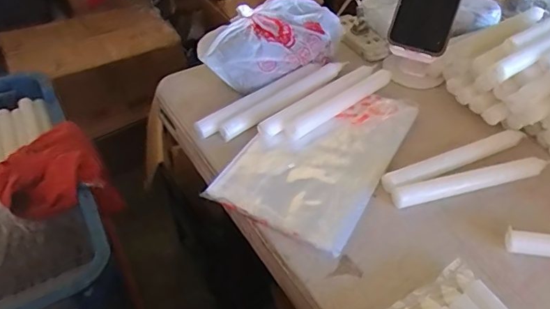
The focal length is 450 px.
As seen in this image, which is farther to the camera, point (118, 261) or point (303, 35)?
point (118, 261)

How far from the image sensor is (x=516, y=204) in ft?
1.560

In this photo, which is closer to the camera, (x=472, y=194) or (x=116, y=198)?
(x=472, y=194)

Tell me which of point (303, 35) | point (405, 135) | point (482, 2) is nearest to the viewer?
point (405, 135)

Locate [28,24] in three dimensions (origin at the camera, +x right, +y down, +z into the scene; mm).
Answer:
(-718, -385, 1406)

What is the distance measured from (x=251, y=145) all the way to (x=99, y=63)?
0.942 meters

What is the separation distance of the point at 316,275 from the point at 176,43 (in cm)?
108.9

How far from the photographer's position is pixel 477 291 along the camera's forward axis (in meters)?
0.386

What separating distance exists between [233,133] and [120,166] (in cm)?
85.7

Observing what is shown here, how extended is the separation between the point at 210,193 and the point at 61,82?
97.6 cm

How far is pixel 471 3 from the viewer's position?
72.7 cm

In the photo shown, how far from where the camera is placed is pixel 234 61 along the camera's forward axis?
592mm

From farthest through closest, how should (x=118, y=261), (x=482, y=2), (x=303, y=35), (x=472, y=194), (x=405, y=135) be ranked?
1. (x=118, y=261)
2. (x=482, y=2)
3. (x=303, y=35)
4. (x=405, y=135)
5. (x=472, y=194)

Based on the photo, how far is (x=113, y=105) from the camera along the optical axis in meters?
1.516

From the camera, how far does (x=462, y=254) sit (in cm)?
43.4

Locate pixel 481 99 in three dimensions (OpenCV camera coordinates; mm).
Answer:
(273, -73, 569)

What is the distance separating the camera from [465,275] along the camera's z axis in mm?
404

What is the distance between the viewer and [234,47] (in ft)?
1.944

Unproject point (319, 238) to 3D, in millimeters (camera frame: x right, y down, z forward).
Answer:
(45, 82, 447)

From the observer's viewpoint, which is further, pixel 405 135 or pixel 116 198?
pixel 116 198

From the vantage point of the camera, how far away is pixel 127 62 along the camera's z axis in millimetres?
1325

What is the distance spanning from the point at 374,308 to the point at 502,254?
14.7 cm

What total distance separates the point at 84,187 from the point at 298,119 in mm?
362
